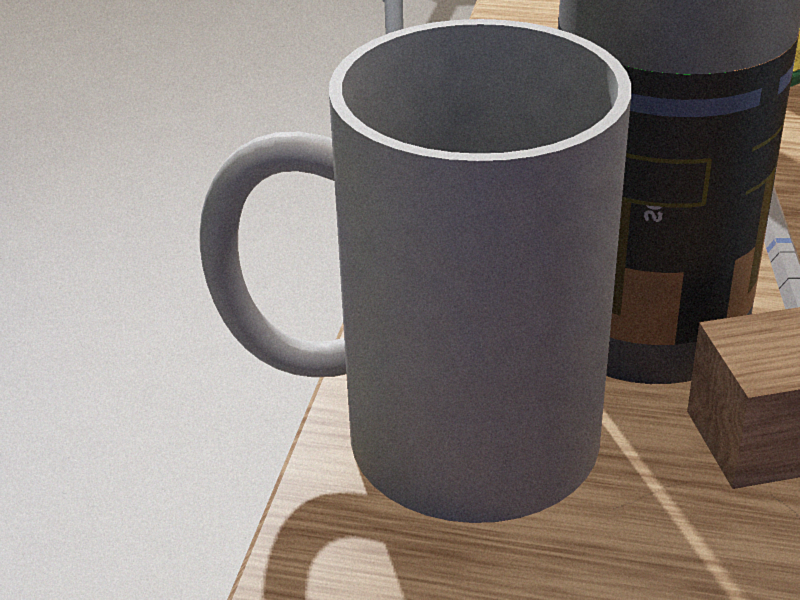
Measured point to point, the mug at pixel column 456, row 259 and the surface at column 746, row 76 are 0.096 m apart.
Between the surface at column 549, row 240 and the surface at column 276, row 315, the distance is 1.382 m.
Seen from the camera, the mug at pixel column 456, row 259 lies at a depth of 0.303 m.
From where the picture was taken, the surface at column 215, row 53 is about 2.270 m away.
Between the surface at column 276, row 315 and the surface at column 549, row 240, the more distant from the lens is the surface at column 276, row 315.
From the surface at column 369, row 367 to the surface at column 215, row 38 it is 2.057 m.
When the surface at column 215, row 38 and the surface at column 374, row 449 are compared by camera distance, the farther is the surface at column 215, row 38.
